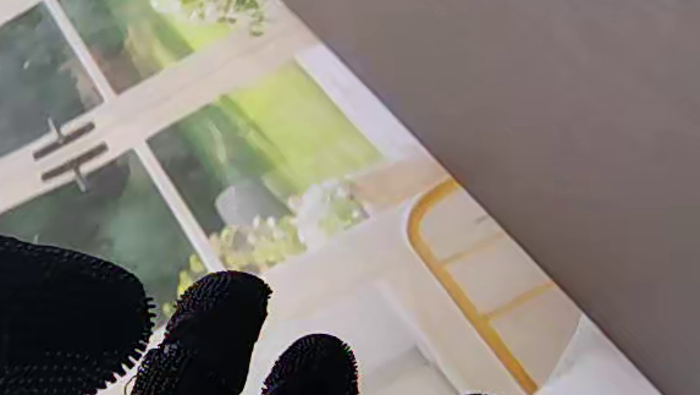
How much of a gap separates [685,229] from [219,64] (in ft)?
1.487

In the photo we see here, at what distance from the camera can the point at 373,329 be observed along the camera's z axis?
1.660 feet

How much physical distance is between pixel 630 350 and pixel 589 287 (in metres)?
0.048

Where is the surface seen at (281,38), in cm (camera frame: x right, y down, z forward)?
(-7.2, -16.3, 68.7)

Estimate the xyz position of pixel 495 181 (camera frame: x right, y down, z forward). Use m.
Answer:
(0.104, -0.012, 0.529)

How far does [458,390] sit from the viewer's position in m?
0.484

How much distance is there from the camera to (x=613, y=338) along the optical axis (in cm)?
50.8

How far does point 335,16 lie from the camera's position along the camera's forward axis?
61.8 centimetres

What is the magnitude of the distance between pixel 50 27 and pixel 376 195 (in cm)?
46.1

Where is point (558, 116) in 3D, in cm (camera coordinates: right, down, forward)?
(11.3, -4.5, 40.4)

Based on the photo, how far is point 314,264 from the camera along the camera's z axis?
536 mm

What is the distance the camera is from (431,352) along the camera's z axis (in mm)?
499

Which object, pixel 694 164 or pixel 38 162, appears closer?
pixel 694 164

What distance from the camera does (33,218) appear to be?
58.4 centimetres

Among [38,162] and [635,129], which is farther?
[38,162]

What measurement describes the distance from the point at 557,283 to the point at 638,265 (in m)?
0.115

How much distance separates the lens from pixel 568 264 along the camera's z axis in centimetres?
50.2

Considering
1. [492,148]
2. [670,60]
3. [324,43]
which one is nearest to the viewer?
[670,60]

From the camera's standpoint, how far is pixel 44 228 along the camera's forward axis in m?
0.576

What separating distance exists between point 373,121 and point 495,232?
146 mm

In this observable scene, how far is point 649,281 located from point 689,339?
0.037 meters

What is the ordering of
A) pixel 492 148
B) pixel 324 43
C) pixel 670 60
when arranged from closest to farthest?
pixel 670 60 < pixel 492 148 < pixel 324 43

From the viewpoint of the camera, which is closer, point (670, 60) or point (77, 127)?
point (670, 60)
